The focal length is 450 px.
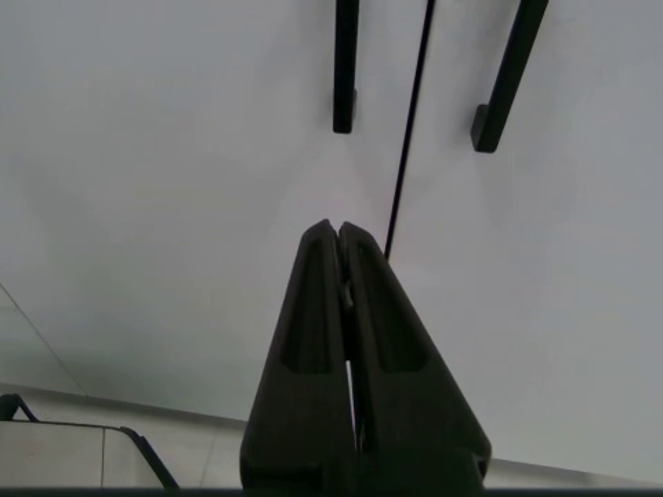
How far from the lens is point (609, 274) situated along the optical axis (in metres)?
0.301

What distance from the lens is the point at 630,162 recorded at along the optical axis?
0.238 metres

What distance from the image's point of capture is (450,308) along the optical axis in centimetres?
34.9

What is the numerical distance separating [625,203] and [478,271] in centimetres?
9.4

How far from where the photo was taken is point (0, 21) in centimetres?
21.5

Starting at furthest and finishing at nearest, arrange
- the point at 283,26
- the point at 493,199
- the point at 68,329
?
the point at 68,329, the point at 493,199, the point at 283,26

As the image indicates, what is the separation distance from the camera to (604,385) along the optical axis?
1.318 ft

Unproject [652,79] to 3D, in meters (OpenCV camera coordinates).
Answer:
(0.145, -0.076, 0.206)

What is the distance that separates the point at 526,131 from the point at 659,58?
0.193ft

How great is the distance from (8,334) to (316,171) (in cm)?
46.9

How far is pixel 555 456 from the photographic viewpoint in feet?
1.748

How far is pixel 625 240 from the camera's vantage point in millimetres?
278

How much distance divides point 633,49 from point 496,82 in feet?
0.193

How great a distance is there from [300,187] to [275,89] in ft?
0.217

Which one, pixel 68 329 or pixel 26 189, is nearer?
pixel 26 189

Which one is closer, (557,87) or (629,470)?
(557,87)

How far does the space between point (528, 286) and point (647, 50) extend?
166mm

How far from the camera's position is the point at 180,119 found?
24.9 centimetres

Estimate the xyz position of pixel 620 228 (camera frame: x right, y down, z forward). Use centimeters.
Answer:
(17.2, -1.2, 27.2)

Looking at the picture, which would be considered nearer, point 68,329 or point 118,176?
point 118,176

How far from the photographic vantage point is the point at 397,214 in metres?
0.284

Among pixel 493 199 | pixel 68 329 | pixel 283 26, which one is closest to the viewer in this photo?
pixel 283 26

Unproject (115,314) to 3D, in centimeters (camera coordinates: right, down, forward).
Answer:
(-21.5, 6.5, 43.1)
